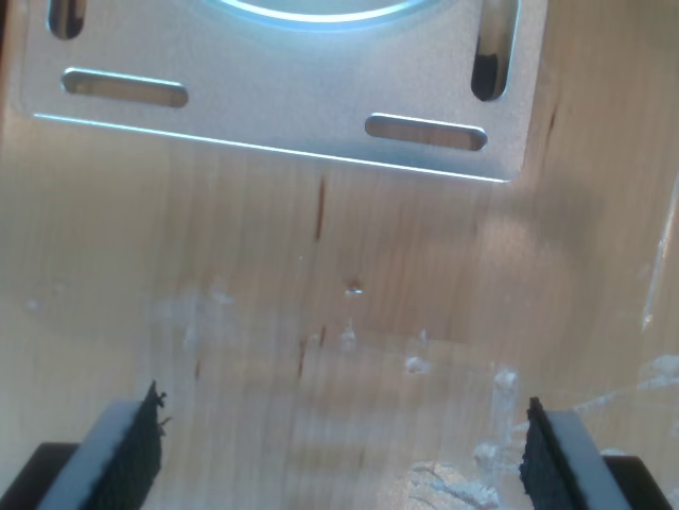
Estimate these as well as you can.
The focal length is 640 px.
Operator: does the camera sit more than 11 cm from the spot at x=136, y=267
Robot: yes
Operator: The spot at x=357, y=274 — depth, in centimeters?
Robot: around 17.6 cm
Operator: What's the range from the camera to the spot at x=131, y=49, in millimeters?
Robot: around 164 mm
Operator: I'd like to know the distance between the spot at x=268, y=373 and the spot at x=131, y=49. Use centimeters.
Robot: around 9.2 cm
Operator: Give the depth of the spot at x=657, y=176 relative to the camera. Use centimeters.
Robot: around 17.5 cm
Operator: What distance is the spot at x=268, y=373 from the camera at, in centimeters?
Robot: around 17.8 cm
